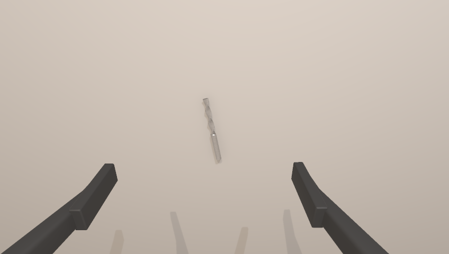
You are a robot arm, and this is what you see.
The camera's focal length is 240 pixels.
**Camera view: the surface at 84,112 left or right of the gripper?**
left

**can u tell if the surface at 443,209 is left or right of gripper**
right

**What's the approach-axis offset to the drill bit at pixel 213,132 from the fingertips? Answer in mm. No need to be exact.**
60 millimetres

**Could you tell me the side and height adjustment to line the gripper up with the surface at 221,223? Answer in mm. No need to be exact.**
9 millimetres right and 112 millimetres down

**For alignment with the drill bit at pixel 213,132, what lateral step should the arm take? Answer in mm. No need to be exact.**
3 millimetres right

